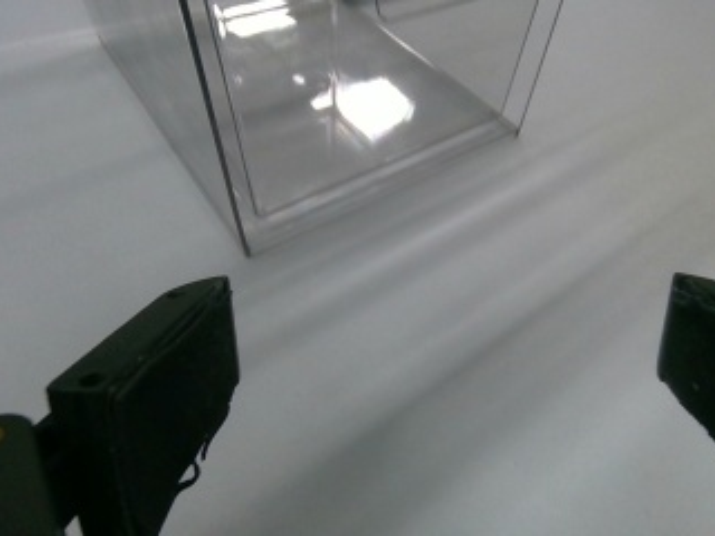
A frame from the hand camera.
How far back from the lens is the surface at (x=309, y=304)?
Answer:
~186 mm
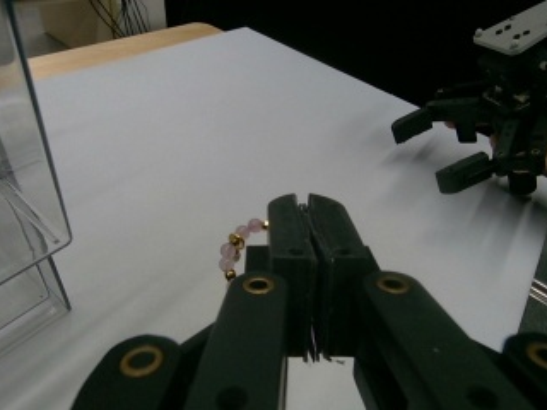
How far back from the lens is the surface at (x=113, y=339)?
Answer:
~215 mm
